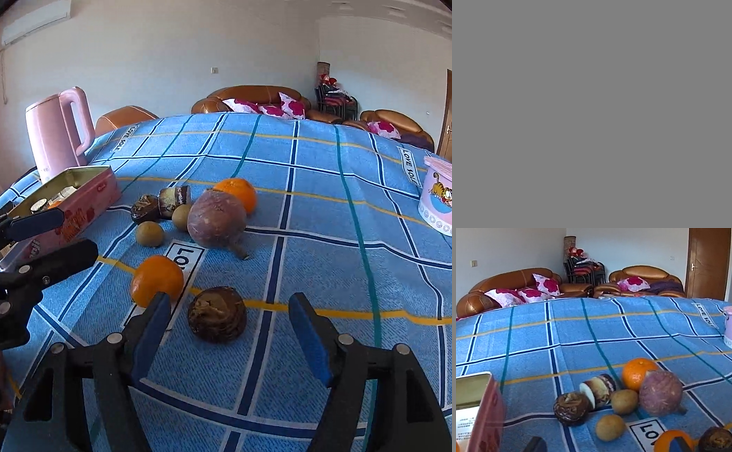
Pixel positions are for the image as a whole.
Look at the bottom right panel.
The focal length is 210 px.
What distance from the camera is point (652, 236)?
3.712 m

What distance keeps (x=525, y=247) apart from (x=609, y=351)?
3.488 metres

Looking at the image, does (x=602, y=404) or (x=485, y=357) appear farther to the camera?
(x=485, y=357)

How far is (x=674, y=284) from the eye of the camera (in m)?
3.344

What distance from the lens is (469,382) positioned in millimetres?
200

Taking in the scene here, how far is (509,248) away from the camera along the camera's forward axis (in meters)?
2.826

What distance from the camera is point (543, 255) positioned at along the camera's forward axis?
361.0 centimetres

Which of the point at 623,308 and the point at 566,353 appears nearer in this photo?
the point at 566,353

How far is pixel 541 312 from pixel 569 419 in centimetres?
28.6

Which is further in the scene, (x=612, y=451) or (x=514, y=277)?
(x=514, y=277)

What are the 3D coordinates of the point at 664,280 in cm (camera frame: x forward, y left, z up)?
(350.7, -124.8, 113.6)

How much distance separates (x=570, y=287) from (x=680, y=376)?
3.342 metres

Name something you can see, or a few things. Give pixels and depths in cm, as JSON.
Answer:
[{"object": "pink tin", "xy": [485, 425], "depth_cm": 14.4}, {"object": "big purple fruit", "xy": [660, 392], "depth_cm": 17.7}, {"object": "dark brown fruit", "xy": [716, 441], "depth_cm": 13.5}]

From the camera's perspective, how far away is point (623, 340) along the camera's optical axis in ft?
1.206

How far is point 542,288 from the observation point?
2924 mm

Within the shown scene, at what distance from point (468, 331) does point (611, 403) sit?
0.342 m

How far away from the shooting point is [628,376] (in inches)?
9.15

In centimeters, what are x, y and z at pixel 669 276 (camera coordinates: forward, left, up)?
(357.8, -138.5, 126.4)
